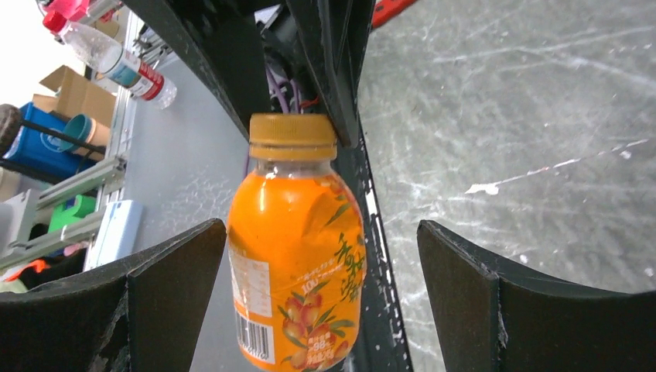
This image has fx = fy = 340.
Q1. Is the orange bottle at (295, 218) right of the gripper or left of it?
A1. Left.

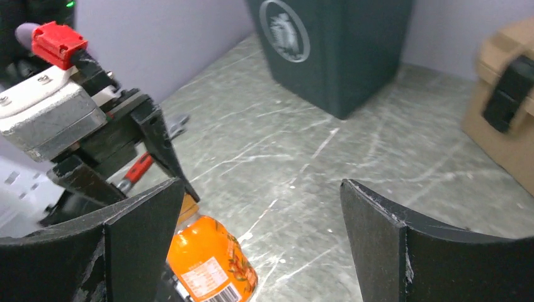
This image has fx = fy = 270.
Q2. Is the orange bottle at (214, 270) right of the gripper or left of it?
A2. Left.

